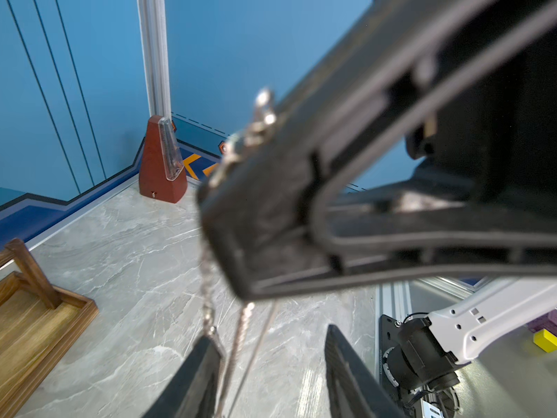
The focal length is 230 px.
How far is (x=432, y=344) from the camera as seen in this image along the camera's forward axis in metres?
0.356

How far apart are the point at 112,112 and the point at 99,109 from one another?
0.114ft

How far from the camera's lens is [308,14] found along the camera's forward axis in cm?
46.6

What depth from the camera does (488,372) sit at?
1.639ft

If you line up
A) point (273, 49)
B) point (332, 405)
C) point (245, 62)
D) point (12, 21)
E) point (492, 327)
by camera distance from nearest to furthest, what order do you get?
1. point (332, 405)
2. point (492, 327)
3. point (12, 21)
4. point (273, 49)
5. point (245, 62)

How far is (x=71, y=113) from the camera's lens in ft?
1.578

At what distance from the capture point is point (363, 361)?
0.456 m

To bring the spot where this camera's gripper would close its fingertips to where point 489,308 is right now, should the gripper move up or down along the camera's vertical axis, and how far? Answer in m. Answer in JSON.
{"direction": "down", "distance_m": 0.073}

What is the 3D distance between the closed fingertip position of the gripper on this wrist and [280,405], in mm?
370

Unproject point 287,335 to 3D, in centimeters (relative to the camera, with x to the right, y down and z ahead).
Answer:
(1.6, 22.8, 45.6)

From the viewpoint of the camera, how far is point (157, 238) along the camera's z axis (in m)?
0.542

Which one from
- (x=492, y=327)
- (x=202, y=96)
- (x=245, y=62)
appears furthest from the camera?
(x=202, y=96)

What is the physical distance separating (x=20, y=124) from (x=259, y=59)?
47.8 cm

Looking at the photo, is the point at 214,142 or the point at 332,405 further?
the point at 214,142

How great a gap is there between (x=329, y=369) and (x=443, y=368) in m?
0.362

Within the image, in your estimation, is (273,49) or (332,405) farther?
(273,49)

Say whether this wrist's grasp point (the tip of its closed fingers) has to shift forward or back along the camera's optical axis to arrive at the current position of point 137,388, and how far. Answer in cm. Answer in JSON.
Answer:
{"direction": "forward", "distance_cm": 25.2}

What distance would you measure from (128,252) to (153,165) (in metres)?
0.206

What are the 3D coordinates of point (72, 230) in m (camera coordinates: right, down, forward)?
(-0.456, 0.045, 0.506)

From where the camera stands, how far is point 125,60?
1.811ft

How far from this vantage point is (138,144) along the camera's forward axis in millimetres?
683

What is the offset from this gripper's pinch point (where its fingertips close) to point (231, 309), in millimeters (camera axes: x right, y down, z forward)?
(-92, 137, 370)

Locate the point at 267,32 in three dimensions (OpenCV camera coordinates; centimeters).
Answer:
(-2.5, -36.1, 50.4)

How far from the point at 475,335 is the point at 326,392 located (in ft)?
0.787

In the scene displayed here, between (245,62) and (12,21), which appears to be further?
(245,62)

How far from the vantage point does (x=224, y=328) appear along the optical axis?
1.437 feet

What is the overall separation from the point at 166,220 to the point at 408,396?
608 millimetres
